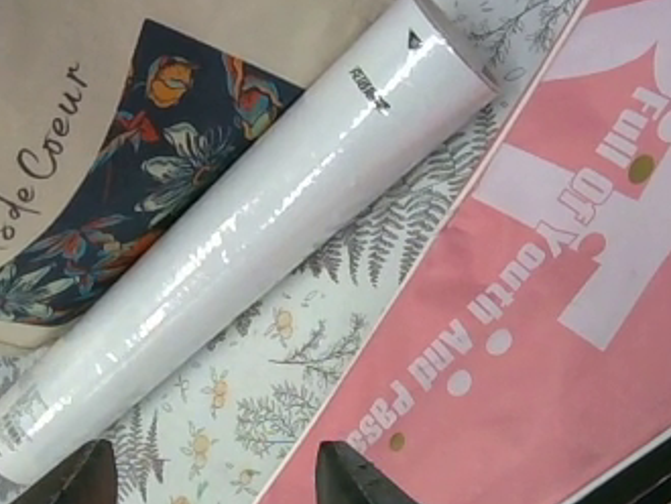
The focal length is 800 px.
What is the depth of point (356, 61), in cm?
36.9
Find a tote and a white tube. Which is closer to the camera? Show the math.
Tote: at (643, 267), depth ≈ 30.0 cm
White tube: at (411, 82), depth ≈ 35.6 cm
Depths: 30.0 < 35.6
Closer: tote
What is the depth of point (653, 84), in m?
0.31
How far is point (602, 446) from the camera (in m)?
0.30
